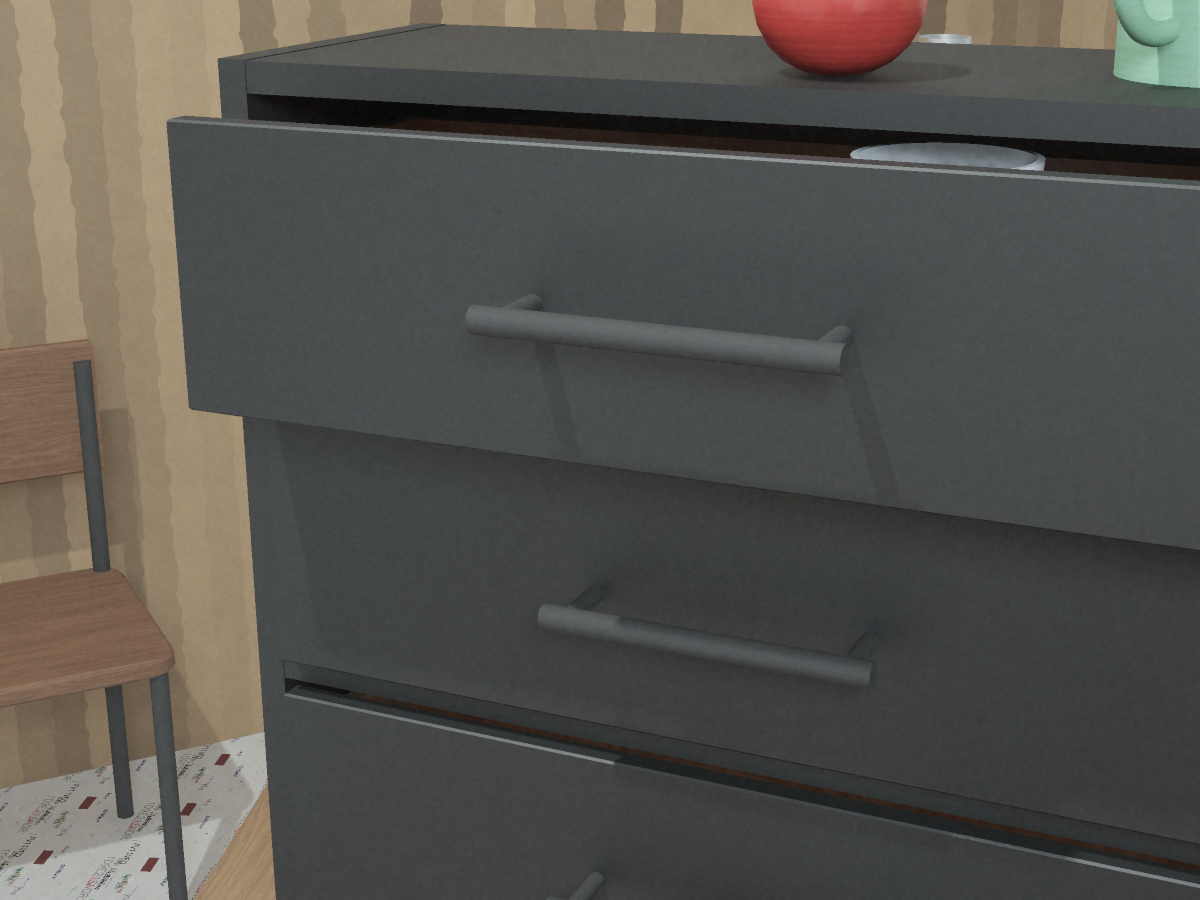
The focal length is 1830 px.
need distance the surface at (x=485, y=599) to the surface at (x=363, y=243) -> 17.8 centimetres.
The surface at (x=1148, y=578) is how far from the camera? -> 67.8 centimetres.
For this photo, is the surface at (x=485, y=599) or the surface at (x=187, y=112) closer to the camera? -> The surface at (x=485, y=599).
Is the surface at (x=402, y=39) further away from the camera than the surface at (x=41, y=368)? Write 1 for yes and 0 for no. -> 0
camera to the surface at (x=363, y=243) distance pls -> 71.3 centimetres.
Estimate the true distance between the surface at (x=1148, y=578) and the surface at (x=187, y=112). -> 264.4 centimetres.
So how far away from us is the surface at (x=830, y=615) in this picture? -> 73.7 centimetres.
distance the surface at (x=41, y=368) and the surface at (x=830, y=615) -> 238.3 centimetres.
